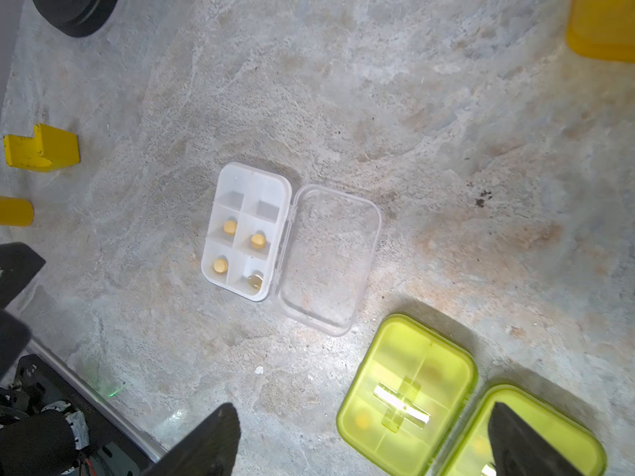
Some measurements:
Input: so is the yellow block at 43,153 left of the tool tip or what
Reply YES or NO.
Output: YES.
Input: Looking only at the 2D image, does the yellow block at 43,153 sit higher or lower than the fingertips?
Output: Higher.
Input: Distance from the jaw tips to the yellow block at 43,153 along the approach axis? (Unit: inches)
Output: 8.6 inches.
